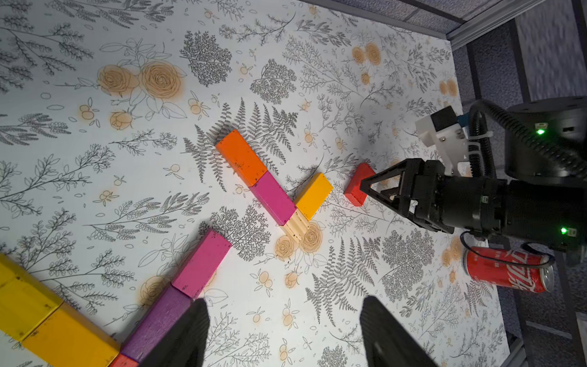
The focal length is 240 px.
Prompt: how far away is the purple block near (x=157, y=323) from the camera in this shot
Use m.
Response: 0.216 m

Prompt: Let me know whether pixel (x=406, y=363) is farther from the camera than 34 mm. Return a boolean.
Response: true

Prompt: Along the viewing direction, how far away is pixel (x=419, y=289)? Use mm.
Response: 439 mm

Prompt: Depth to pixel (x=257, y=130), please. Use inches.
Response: 11.8 in

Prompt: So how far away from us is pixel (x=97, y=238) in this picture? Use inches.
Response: 8.2 in

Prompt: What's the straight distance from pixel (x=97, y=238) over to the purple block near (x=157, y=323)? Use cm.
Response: 9.1 cm

